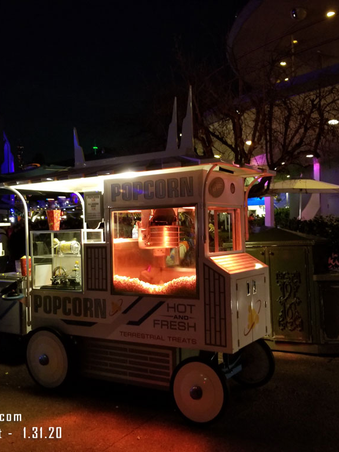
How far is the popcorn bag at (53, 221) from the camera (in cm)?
566.0
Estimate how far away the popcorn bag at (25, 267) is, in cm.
628.7
